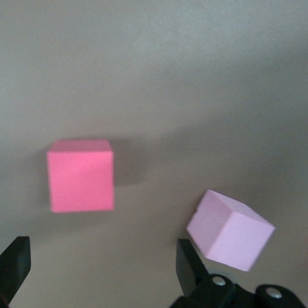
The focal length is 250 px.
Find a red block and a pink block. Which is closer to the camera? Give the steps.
Red block: pixel (81, 175), depth ≈ 23.1 cm
Pink block: pixel (230, 230), depth ≈ 26.1 cm
Comparison: 23.1 < 26.1
Closer: red block
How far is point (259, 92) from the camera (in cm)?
29.0
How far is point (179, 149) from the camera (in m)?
0.298
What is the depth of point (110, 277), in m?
0.336
